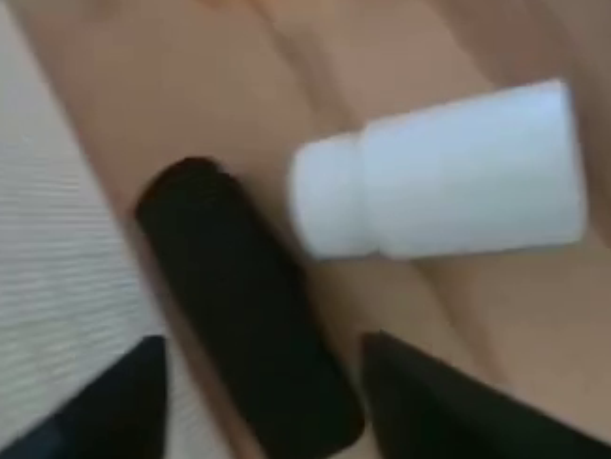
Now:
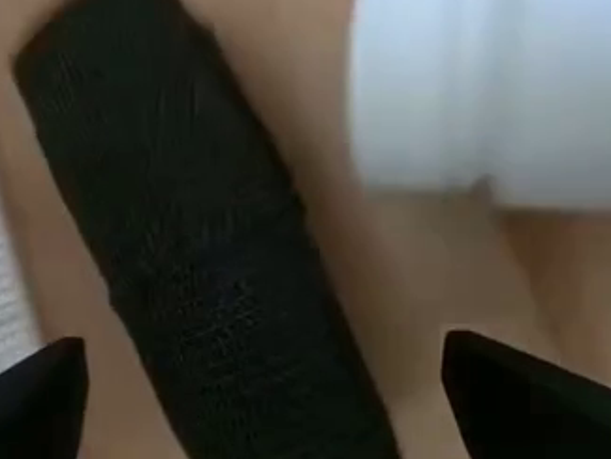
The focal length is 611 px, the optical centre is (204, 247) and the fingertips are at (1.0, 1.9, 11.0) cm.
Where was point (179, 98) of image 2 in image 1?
[215, 222]
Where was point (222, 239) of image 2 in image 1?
[252, 298]
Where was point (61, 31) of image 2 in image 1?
[158, 192]
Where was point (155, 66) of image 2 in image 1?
[202, 206]
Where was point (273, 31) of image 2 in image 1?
[271, 172]
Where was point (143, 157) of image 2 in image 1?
[202, 257]
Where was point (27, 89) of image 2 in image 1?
[145, 227]
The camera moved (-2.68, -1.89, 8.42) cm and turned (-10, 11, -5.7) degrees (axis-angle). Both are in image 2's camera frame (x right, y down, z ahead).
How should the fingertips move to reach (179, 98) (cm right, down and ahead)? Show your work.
In image 1: (215, 222)
Lens distortion: small
Corrected for the turn = (215, 222) rotated by (10, -11, 5.7) degrees = (103, 107)
Shift in x = 103 - 179 = -76 px
Pixels from centre = 103 - 204 = -101 px
Depth = (focal length * move right - pixels from centre * move ahead) / shift = (611 * (-2.68) - (-101) * 8.42) / (-76) = (-1637.48 - (-850.42)) / (-76) = -787.06 / (-76) = 10.4 cm
Right of the camera = (x - centre x) * depth / focal length = (179 - 204) * 10.4 / 611 = -0.4 cm
Down from the camera = (y - centre y) * depth / focal length = (98 - 247) * 10.4 / 611 = -2.5 cm
Offset = (right, down, depth) - fingertips = (-0.4, -2.5, 10.4) - (1.0, 1.9, 11.0) = (-1.4, -4.4, -0.6) cm
Is that point where the fingertips would close? no
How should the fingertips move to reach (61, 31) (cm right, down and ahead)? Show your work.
In image 1: (158, 192)
Lens distortion: small
Corrected for the turn = (158, 192) rotated by (10, -11, 5.7) degrees = (45, 67)
Shift in y = 67 - 31 = 36 px
Pixels from centre = 67 - 247 = -180 px
Depth = (focal length * move down - pixels from centre * move ahead) / shift = (611 * (-1.89) - (-180) * 8.42) / 36 = (-1154.79 - (-1515.6)) / 36 = 360.81 / 36 = 10.0 cm
Right of the camera = (x - centre x) * depth / focal length = (61 - 204) * 10.0 / 611 = -2.3 cm
Down from the camera = (y - centre y) * depth / focal length = (31 - 247) * 10.0 / 611 = -3.5 cm
Offset = (right, down, depth) - fingertips = (-2.3, -3.5, 10.0) - (1.0, 1.9, 11.0) = (-3.3, -5.4, -1.0) cm
Is that point where the fingertips would close? no
